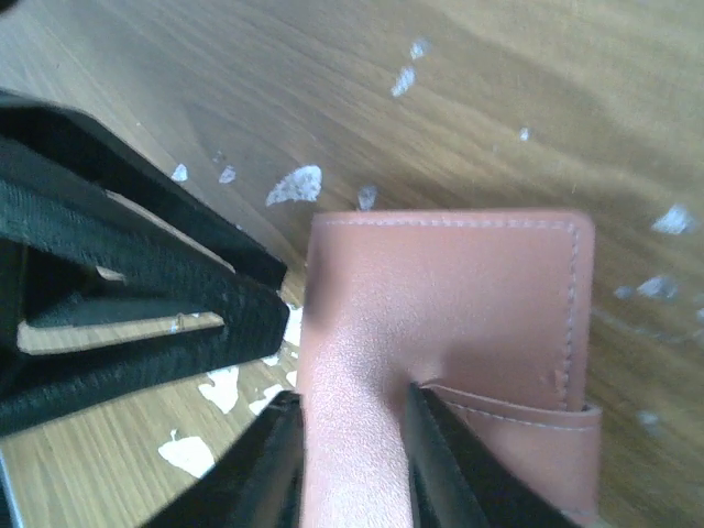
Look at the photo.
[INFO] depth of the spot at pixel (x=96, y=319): 133 mm
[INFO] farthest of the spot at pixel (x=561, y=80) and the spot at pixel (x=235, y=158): the spot at pixel (x=235, y=158)
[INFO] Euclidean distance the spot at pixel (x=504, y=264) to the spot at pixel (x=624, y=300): 31 mm
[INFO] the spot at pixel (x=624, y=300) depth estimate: 98 mm
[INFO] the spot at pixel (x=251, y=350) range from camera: 106 mm
